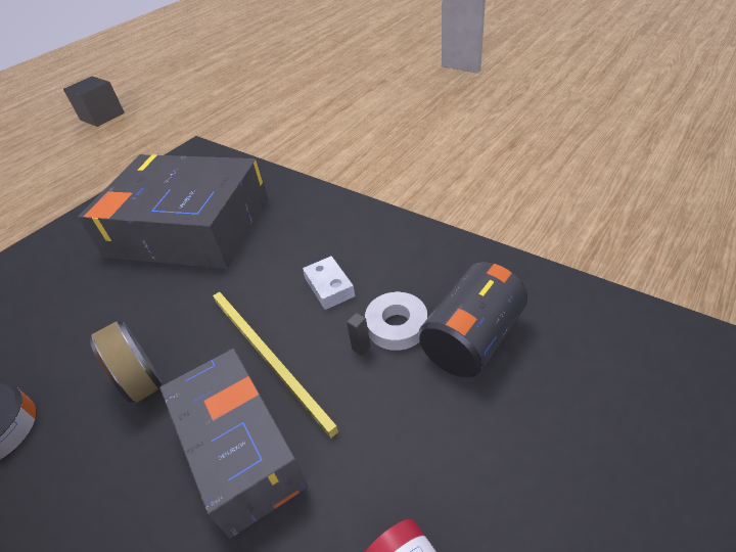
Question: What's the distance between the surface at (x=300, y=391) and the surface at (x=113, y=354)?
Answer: About 19 centimeters.

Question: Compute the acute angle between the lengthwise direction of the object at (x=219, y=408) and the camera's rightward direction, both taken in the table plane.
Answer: About 57°.

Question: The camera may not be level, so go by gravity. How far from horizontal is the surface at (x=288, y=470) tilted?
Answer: About 90°.

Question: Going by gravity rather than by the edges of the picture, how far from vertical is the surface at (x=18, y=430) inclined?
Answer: About 0°.

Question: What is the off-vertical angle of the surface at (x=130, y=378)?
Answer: About 21°.

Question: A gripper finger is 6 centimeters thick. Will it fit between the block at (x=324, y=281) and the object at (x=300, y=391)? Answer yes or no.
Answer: Yes.

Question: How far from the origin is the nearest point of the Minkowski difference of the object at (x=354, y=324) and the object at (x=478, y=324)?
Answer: About 6 centimeters.

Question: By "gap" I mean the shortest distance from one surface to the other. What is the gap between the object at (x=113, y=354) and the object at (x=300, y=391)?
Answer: About 10 centimeters.

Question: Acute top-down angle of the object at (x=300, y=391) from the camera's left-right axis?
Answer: About 50°.

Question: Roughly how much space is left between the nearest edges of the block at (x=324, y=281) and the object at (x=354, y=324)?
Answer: About 7 centimeters.

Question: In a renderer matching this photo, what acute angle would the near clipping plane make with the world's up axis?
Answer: About 45°.

